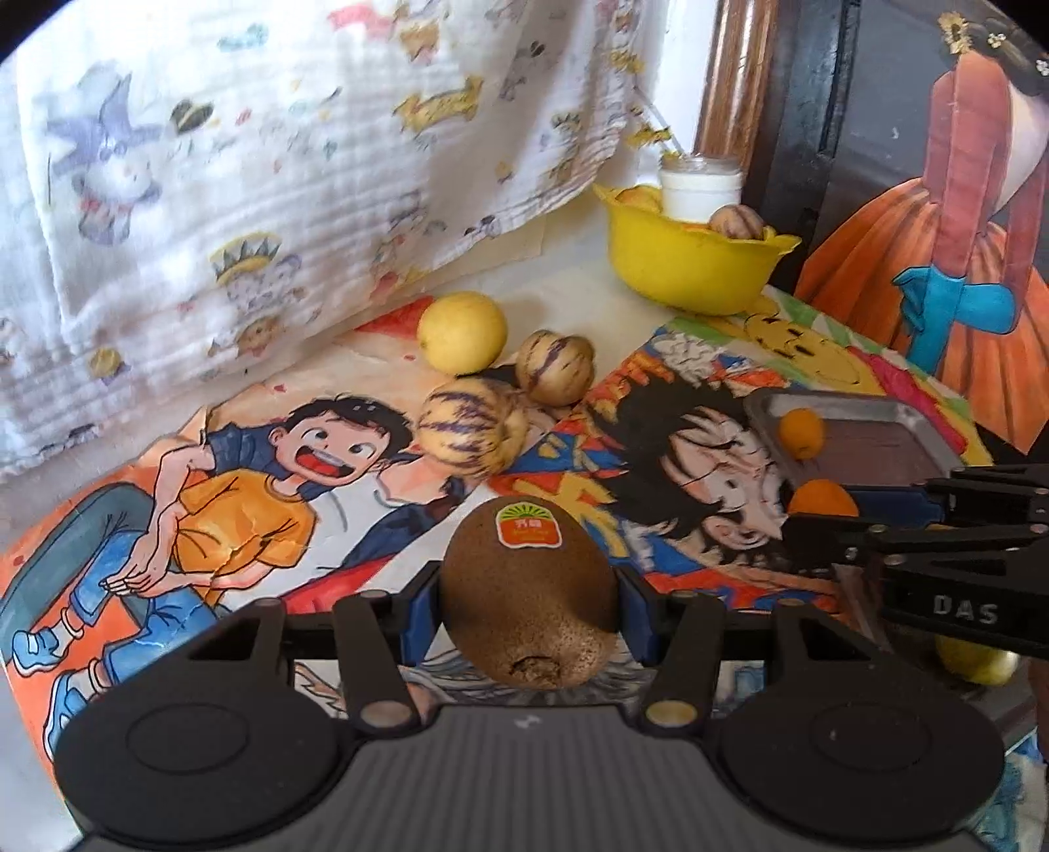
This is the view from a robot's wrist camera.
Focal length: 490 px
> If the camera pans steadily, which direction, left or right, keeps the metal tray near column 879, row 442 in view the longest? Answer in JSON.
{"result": "right"}
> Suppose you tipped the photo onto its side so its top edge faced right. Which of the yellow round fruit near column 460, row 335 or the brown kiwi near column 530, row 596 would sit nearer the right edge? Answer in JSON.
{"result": "the yellow round fruit"}
